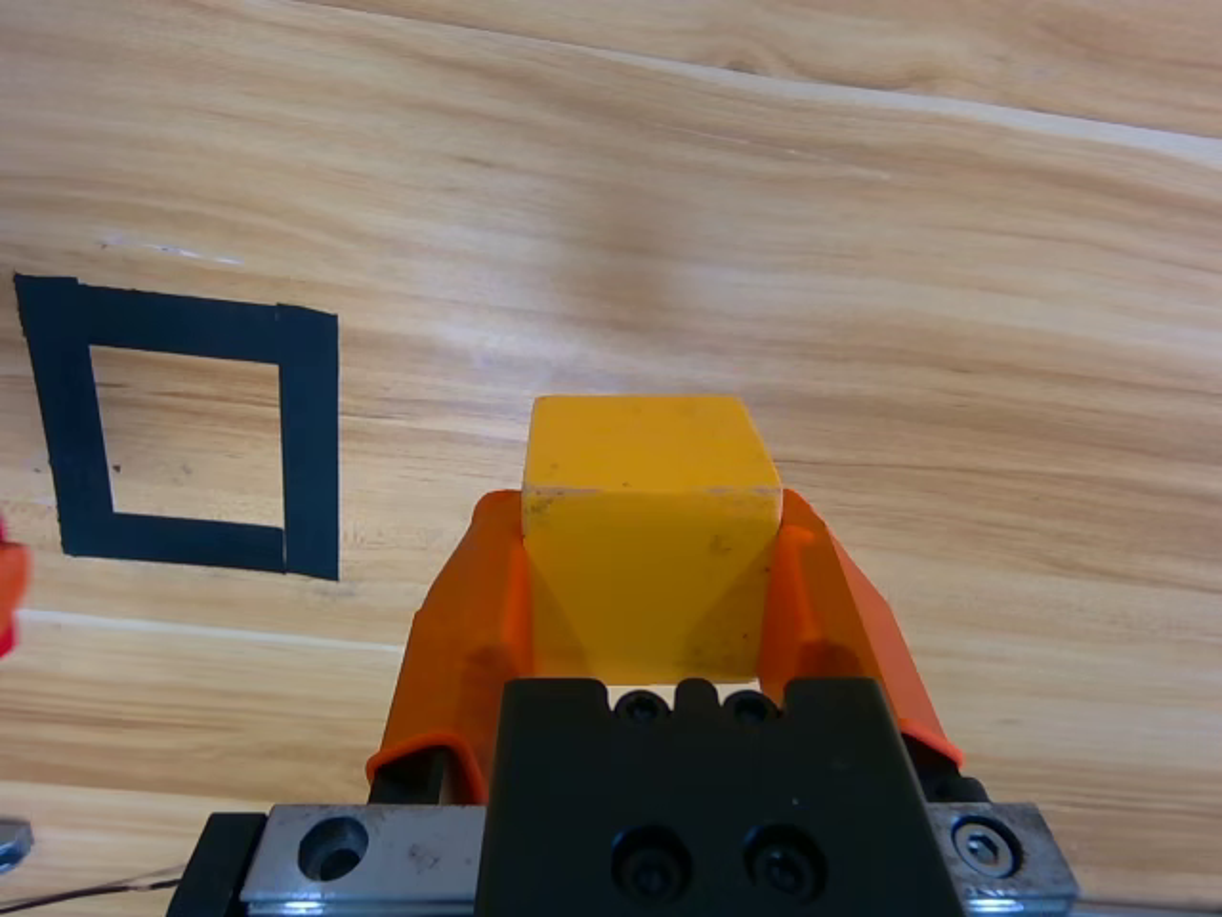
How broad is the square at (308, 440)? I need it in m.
0.102m

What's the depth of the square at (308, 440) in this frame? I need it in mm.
261mm

